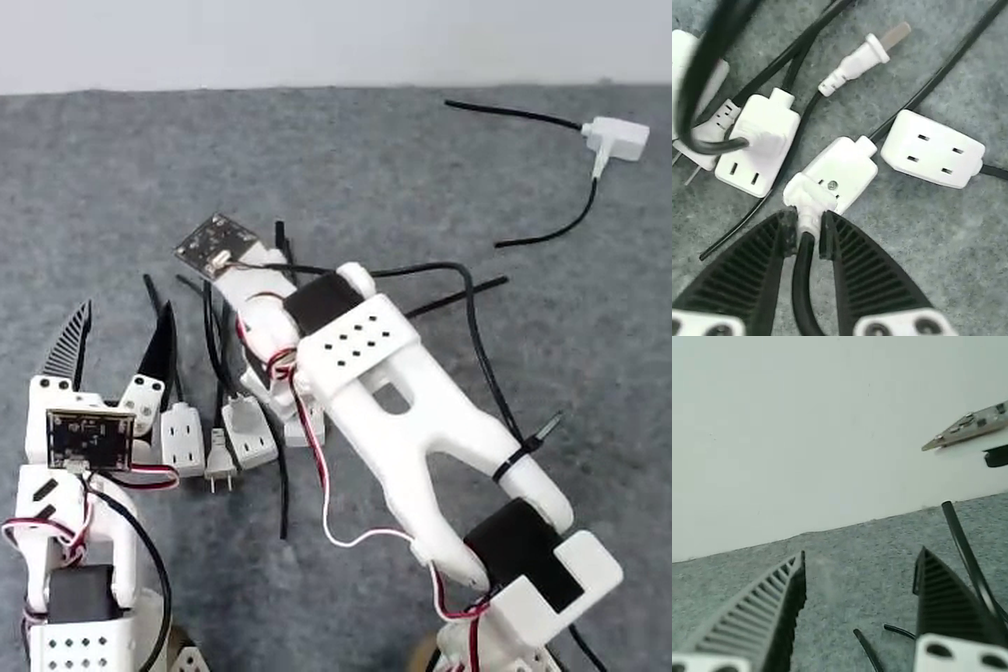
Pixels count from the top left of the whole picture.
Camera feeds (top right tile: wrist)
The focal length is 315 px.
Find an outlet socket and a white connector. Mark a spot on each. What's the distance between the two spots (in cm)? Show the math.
Outlet socket: at (932, 150), depth ≈ 16.3 cm
White connector: at (834, 172), depth ≈ 16.8 cm
Gap across the image ≈ 5.1 cm
Depth gap = 16.8 − 16.3 = 0.5 cm
Total distance = √(gap across the image² + depth gap²) = √(5.1² + 0.5²) = 5.1 cm
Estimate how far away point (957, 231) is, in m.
0.199
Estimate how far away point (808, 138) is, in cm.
18.2
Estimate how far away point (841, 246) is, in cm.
11.4
